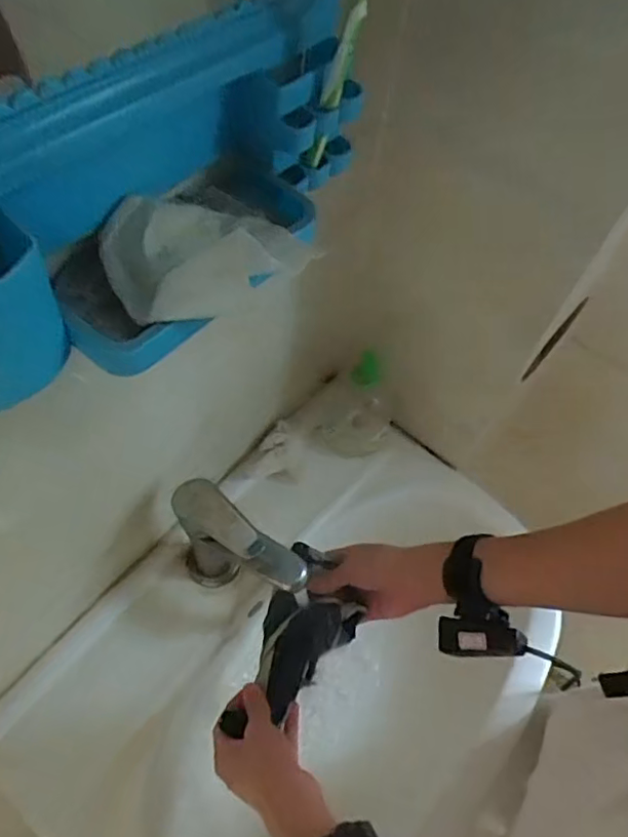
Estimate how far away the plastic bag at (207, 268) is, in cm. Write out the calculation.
Edge pixels: (103, 271), (312, 247)
Physical size ≈ 10.9 cm
Apparent size = √((312 - 103)² + (271 - 247)²) = 210 px
Focal length ≈ 610 px
Depth = focal length · physical size / apparent size = 610 · 10.9 / 210 = 31.7 cm
